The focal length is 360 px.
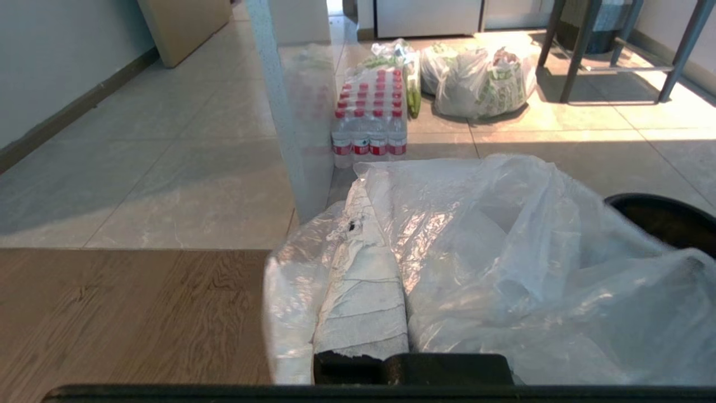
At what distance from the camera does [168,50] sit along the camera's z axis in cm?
214.6

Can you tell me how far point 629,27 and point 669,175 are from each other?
3.537 ft

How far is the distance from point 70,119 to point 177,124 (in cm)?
55.3

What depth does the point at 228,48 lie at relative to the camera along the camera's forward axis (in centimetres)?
244.9

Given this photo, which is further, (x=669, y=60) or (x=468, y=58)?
(x=669, y=60)

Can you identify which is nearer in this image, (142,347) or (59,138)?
(142,347)

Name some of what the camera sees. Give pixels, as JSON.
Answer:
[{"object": "trash bag", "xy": [503, 263]}]

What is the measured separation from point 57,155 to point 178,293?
3.490 ft

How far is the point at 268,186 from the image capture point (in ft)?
4.098

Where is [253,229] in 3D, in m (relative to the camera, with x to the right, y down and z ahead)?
(-0.321, 0.079, 1.092)

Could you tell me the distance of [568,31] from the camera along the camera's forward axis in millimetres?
2017

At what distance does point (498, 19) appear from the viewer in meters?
2.416

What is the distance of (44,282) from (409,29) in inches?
88.64

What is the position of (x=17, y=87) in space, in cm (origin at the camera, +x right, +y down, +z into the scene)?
(-141.0, -48.0, 147.8)

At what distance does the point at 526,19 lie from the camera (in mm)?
2409

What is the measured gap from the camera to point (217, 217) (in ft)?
3.748

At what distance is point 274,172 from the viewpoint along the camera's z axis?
131.2cm

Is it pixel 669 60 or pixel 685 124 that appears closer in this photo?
pixel 685 124
